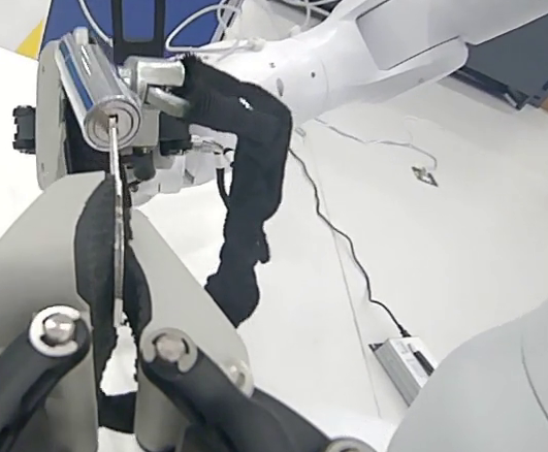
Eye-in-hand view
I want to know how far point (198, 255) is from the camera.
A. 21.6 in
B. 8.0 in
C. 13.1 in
A
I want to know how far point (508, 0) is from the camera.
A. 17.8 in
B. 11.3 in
A
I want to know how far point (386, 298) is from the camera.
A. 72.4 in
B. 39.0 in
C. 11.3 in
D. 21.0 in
A
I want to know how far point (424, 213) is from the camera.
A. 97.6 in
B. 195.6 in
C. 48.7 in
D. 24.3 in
A
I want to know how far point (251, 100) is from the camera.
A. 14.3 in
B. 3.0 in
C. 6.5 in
C
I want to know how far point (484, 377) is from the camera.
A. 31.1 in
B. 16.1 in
B
